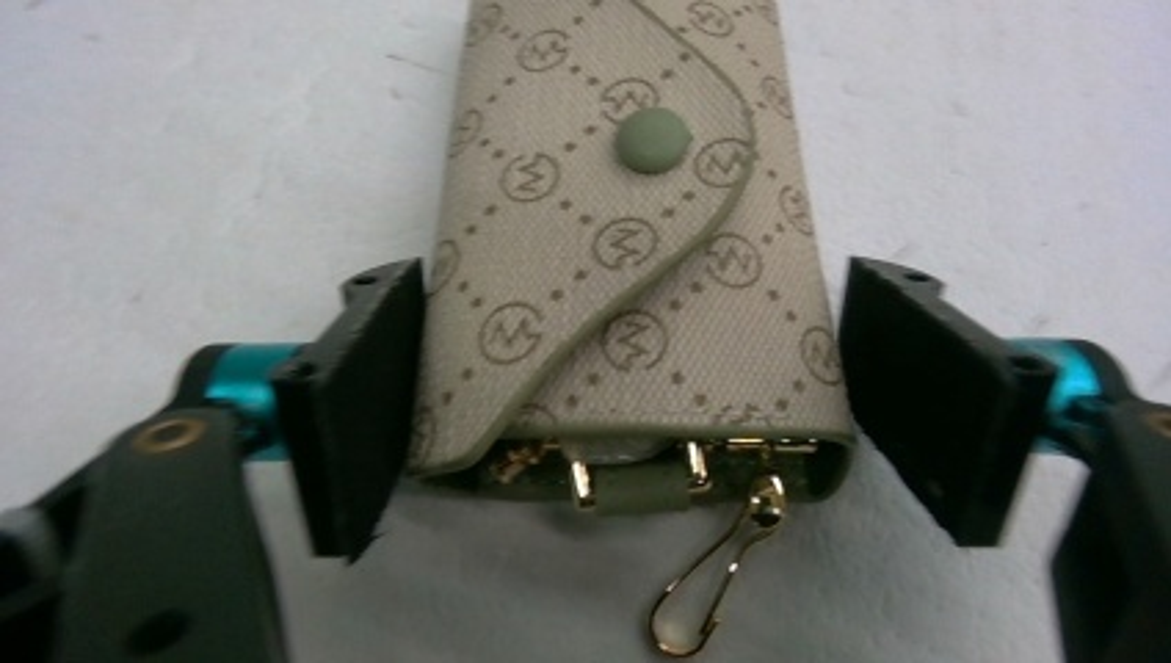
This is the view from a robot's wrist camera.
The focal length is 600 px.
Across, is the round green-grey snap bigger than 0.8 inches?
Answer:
No
